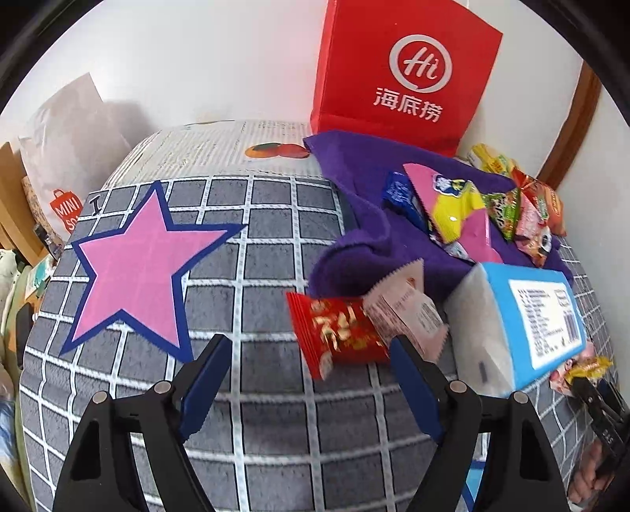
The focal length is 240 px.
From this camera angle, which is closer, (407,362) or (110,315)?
(407,362)

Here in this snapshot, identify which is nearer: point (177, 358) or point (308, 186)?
point (177, 358)

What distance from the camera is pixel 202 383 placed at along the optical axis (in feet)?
0.252

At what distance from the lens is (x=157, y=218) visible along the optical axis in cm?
18.7

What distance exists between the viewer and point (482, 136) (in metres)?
0.366

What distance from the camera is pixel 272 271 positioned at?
0.567 ft

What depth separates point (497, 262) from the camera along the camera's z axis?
16.8cm

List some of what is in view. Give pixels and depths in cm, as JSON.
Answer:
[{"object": "red snack packet", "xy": [339, 335], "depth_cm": 12.6}, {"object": "pale pink sachet", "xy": [410, 311], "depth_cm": 13.1}]

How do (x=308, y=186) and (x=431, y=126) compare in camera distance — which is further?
(x=431, y=126)

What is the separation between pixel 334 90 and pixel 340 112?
1.26 inches

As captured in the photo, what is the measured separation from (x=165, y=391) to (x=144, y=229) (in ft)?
0.563

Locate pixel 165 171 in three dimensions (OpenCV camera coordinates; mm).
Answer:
(-175, -123, 234)

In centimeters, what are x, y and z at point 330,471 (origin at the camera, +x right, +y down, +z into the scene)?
(1.1, 11.1, 10.2)

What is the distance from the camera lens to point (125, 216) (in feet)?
0.598

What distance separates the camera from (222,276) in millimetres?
165

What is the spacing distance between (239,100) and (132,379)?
0.402 metres

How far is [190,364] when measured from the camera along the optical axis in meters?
0.081

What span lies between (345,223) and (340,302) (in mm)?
96
